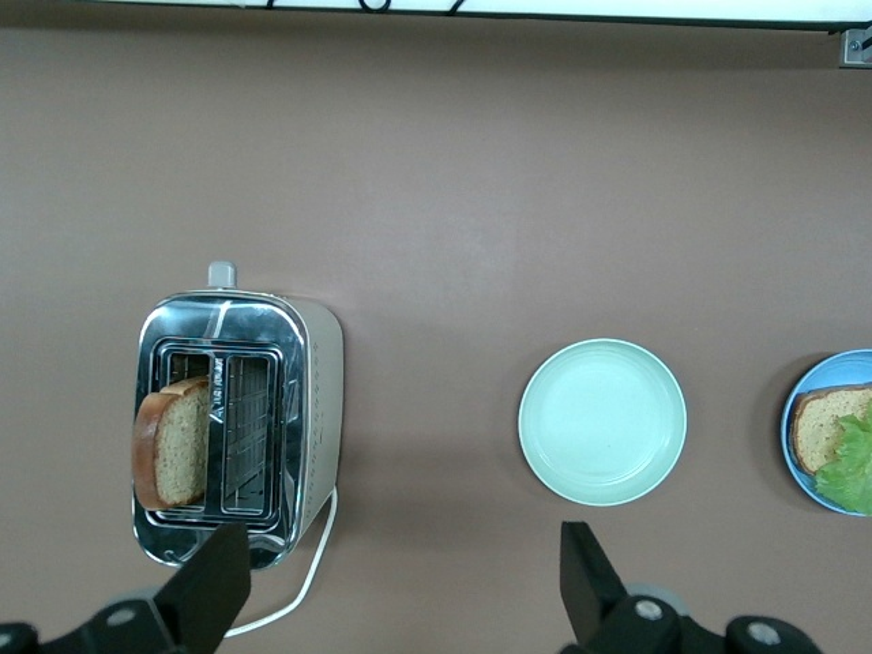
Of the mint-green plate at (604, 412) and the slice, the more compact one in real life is the slice.
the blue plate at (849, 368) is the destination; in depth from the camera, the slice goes farther
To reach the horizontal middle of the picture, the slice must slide right.
